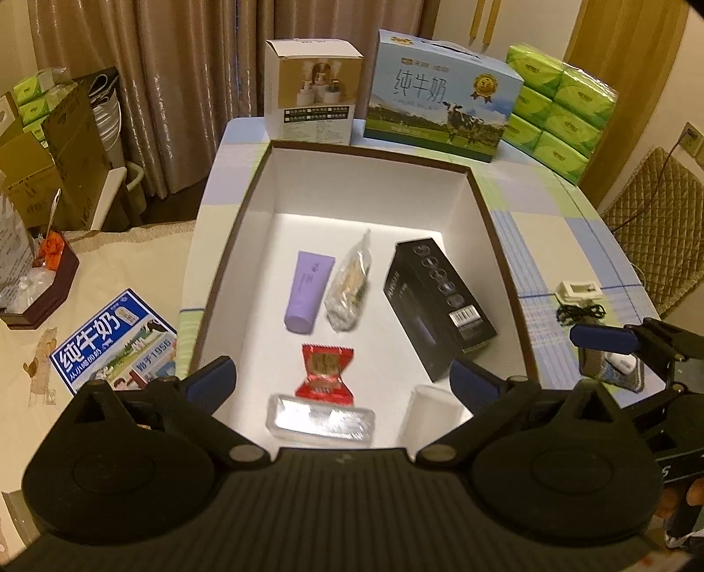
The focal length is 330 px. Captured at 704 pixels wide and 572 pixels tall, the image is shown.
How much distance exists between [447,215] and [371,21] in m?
1.183

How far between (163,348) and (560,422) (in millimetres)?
556

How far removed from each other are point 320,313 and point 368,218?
0.157 metres

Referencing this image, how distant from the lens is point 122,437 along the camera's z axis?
0.170 feet

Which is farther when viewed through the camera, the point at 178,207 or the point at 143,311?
the point at 178,207

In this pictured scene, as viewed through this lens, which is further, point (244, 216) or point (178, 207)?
point (178, 207)

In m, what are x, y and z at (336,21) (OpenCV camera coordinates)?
(-0.029, -1.033, 1.021)

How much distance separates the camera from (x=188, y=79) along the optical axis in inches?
45.08

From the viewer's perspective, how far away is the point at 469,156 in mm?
599

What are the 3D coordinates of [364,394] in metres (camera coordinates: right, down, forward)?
(0.020, 0.112, 0.307)

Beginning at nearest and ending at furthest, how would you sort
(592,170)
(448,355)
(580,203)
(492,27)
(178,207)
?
(448,355) < (580,203) < (492,27) < (592,170) < (178,207)

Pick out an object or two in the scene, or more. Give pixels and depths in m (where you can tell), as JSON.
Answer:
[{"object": "black carton", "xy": [435, 303], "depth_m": 0.284}, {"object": "clear wrapped block", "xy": [321, 422]}, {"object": "red snack packet", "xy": [325, 372], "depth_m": 0.282}, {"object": "purple tube", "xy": [306, 288], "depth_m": 0.345}, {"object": "blue milk carton", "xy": [444, 94], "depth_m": 0.503}, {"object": "milk leaflet", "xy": [114, 343], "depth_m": 0.462}]

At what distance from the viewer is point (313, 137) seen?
1.692 feet

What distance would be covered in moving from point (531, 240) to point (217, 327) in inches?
19.21

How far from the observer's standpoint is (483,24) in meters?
0.745

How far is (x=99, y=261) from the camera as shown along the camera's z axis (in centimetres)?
67.0

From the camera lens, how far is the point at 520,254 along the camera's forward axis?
45.6cm

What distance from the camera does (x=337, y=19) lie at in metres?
1.011
